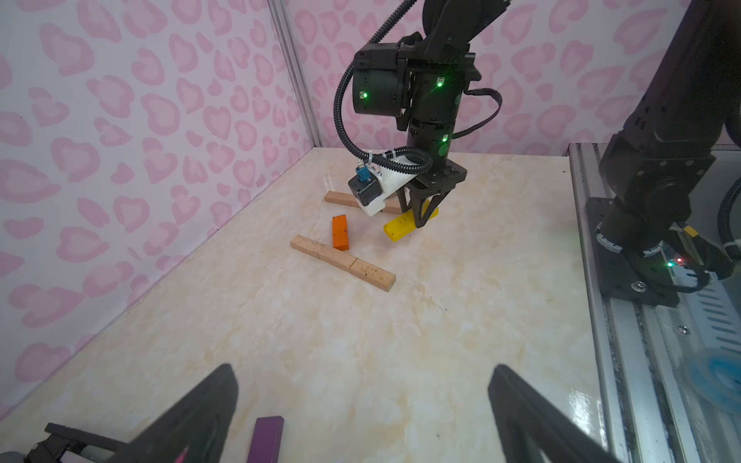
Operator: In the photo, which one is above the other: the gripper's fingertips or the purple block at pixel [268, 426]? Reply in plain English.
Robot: In the photo, the gripper's fingertips are above the purple block at pixel [268, 426].
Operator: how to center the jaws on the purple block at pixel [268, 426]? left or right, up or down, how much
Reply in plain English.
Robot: The alignment correction needed for the purple block at pixel [268, 426] in the tool frame is 104 millimetres left and 228 millimetres down.
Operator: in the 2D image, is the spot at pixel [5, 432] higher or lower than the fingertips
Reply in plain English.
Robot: In the 2D image, the spot at pixel [5, 432] appears lower than the fingertips.
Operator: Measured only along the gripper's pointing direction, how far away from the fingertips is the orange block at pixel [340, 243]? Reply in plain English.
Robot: The approach-axis offset between the TCP and the orange block at pixel [340, 243] is 361 millimetres.
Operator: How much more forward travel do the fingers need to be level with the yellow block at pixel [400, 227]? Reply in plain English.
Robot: Looking down the gripper's axis, the fingertips are behind the yellow block at pixel [400, 227] by 313 millimetres.
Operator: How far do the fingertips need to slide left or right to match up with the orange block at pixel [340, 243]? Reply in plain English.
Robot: I need to move sideways to line up with the orange block at pixel [340, 243], and the move is 40 millimetres left.
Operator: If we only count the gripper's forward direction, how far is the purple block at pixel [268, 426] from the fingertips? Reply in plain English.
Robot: Moving straight along its axis, the tool tip reaches the level of the purple block at pixel [268, 426] after 104 millimetres.
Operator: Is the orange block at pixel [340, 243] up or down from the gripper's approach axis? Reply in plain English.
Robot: In the gripper's frame, pointing straight at the orange block at pixel [340, 243] requires the gripper to move down.
